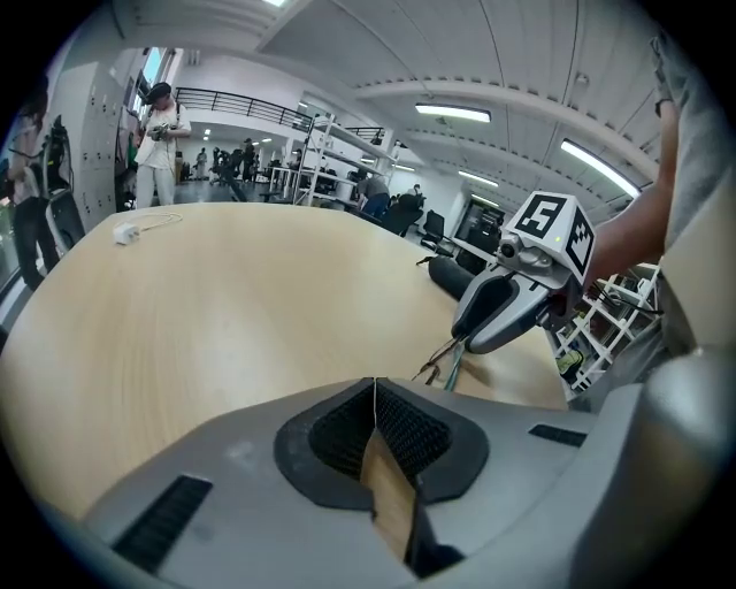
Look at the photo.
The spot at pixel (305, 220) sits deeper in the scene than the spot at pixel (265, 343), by 37.0 cm.
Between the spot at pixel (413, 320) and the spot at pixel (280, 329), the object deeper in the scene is the spot at pixel (413, 320).
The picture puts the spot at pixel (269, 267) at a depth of 23.1 cm.
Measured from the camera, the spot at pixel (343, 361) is 14.7 cm away.
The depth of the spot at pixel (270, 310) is 16.7 cm.
